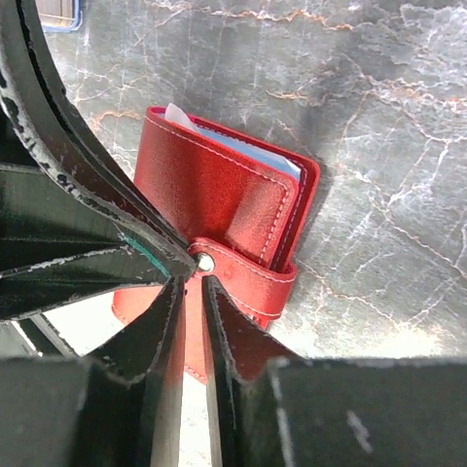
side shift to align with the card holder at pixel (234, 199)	right: 1.5 cm
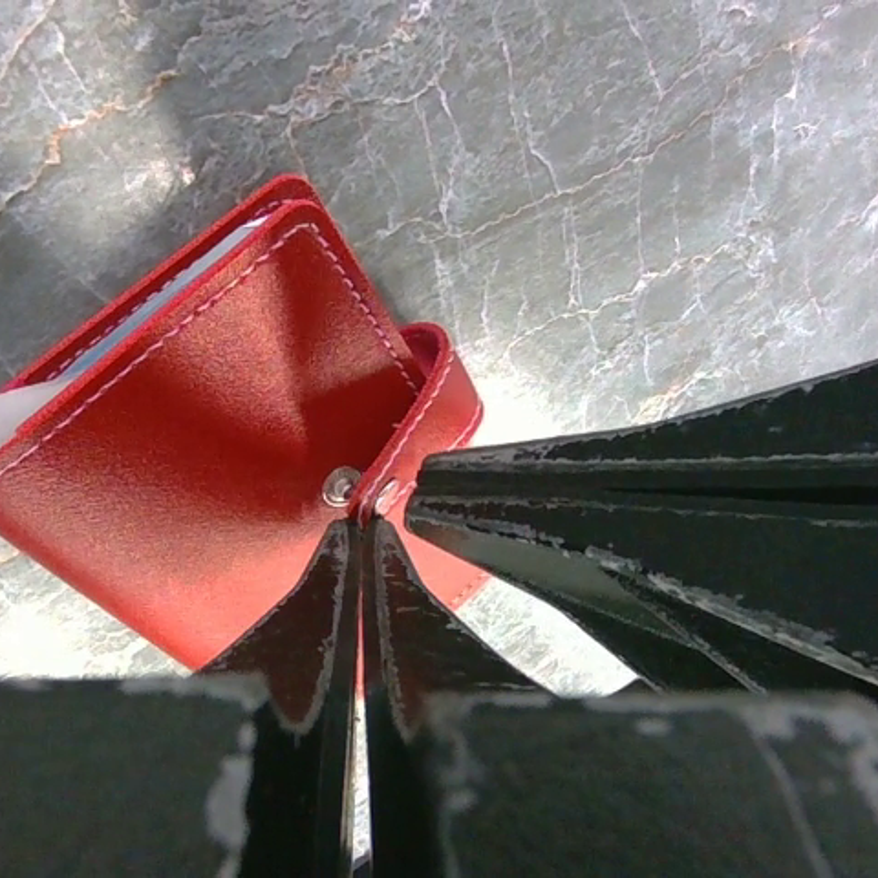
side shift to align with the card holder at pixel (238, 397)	left: 2.0 cm
